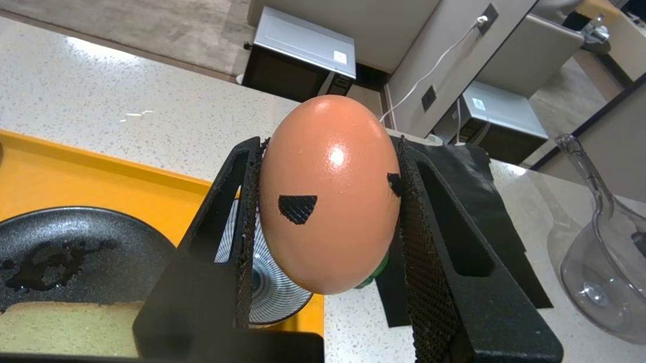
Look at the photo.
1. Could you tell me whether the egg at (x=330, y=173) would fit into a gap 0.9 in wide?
no
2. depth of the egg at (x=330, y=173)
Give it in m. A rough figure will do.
Around 0.10 m.
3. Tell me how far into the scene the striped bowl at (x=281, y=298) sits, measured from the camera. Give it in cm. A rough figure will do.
I'd say 32 cm.
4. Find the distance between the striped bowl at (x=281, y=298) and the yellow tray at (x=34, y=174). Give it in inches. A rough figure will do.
Around 10 in.
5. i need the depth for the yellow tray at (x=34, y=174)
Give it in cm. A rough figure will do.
About 36 cm.
